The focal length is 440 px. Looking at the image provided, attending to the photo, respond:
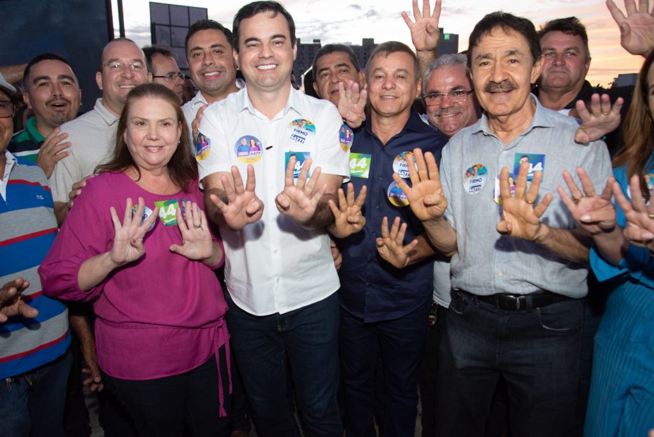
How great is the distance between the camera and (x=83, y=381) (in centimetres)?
267

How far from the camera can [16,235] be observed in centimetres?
205

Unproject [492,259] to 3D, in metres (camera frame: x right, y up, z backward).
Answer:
(0.79, -0.20, -2.08)

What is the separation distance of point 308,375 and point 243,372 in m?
0.35

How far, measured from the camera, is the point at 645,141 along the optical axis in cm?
182

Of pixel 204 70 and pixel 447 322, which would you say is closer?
pixel 447 322

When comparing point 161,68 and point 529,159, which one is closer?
point 529,159

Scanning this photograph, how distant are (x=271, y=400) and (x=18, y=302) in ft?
4.26

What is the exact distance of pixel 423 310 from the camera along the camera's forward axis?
2.58 m

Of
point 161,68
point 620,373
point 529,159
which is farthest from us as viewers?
point 161,68

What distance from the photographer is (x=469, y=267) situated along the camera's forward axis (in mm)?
2145

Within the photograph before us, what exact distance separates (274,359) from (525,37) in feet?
6.73

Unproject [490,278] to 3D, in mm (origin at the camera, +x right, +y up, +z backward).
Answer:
(777, -285, -2064)

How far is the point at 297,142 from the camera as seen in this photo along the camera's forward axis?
2.20 m

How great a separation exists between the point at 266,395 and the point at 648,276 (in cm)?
185

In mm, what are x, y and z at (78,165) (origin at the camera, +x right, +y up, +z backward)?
(-1499, 319, -2623)

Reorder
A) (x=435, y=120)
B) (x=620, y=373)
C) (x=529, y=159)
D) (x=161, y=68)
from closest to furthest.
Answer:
(x=620, y=373), (x=529, y=159), (x=435, y=120), (x=161, y=68)

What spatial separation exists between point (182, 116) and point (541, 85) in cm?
252

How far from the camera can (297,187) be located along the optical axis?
1965mm

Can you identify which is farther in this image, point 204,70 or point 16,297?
point 204,70

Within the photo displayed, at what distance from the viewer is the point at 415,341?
2576mm

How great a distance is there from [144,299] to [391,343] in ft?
4.62

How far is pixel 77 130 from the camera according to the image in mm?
2699
